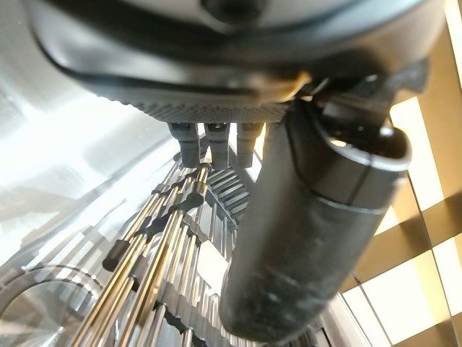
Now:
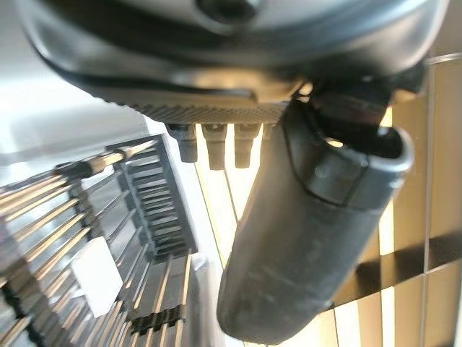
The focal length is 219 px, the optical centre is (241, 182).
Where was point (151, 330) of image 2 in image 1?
hidden
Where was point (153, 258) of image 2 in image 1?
hidden
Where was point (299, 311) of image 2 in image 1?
on the gripper
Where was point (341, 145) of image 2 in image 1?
on the gripper
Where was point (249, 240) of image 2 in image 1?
on the gripper
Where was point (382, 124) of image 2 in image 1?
on the gripper
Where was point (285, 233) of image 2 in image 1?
on the gripper
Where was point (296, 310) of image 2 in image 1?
on the gripper
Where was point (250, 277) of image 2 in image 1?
on the gripper
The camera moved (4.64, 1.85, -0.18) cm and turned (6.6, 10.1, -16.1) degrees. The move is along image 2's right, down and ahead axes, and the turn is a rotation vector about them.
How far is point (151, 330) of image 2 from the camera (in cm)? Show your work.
In image 1: hidden, so can't triangulate
Estimated depth ≈ 25.7 cm
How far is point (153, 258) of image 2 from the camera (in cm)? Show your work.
In image 1: hidden, so can't triangulate
Estimated depth ≈ 34.1 cm
